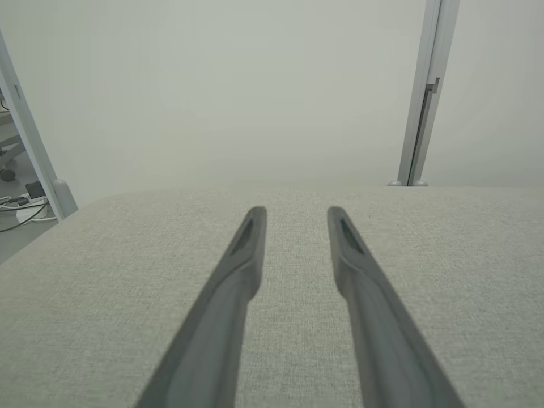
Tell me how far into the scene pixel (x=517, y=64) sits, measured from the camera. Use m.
around 0.557 m
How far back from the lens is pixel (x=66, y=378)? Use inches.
around 8.3 in
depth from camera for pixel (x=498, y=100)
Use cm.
around 60.3 cm
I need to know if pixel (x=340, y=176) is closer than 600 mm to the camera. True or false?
false
